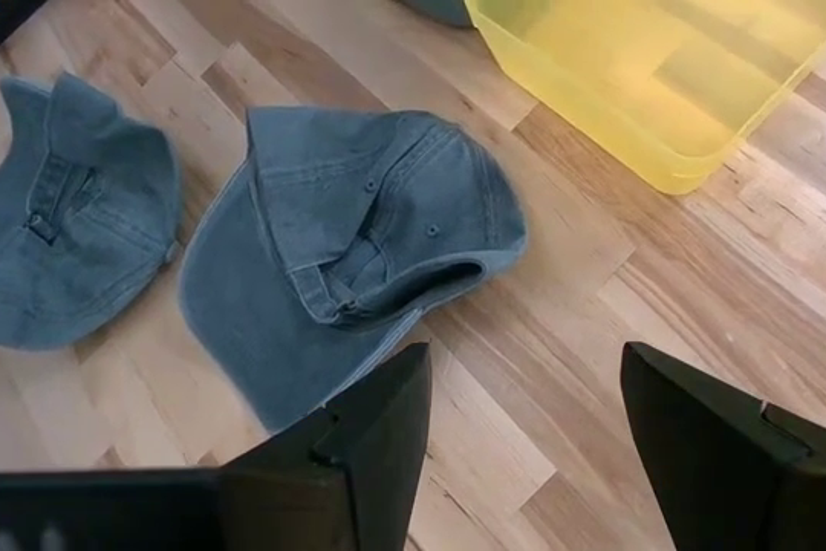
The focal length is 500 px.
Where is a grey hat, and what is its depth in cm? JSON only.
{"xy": [361, 224], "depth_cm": 33.5}
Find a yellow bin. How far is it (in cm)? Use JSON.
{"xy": [664, 74], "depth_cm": 33.0}
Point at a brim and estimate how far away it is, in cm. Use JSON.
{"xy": [292, 360], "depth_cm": 32.4}
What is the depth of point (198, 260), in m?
0.330
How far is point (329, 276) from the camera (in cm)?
33.9
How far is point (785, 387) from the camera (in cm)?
27.0
